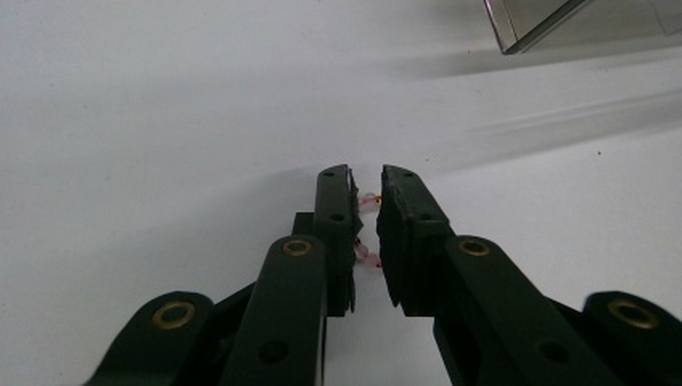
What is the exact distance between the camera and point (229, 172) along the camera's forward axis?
0.383 feet

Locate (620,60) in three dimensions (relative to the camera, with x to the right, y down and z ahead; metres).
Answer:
(0.139, -0.066, 0.173)

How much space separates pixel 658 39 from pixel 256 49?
20.7cm

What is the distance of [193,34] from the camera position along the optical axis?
12.7cm

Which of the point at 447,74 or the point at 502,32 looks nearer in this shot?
the point at 502,32

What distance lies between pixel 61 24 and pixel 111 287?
9.0cm

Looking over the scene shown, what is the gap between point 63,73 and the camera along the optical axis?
113mm

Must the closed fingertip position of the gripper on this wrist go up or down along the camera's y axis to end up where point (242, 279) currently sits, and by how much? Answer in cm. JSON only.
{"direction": "down", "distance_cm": 1.9}

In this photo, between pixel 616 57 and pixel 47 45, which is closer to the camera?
pixel 47 45

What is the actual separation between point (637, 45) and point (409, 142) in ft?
0.474

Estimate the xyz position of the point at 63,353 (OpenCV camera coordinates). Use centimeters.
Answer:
(-7.5, 4.3, 9.4)

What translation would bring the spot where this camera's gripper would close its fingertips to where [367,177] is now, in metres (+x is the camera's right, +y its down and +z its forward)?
(0.000, -0.013, 0.014)

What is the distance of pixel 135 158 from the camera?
0.111 metres

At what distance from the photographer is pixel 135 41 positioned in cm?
12.1

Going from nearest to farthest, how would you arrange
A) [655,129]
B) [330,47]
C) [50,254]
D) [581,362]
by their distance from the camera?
[581,362]
[50,254]
[330,47]
[655,129]

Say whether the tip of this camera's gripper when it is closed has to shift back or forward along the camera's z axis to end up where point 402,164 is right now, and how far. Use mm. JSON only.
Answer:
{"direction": "forward", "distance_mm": 19}

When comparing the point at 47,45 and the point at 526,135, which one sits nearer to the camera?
the point at 47,45

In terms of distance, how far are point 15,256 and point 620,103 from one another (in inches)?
9.54

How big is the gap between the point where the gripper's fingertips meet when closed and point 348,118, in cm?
4.1

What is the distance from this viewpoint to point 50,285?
0.097 metres

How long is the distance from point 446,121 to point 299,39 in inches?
2.63

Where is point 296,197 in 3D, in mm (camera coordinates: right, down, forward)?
(-15, 1, 120)

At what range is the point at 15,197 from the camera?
101mm

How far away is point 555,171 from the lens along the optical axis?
0.486 ft

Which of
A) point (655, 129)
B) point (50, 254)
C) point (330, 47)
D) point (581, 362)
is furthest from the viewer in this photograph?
point (655, 129)

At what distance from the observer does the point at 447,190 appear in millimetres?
134

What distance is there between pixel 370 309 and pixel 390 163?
5.3 centimetres
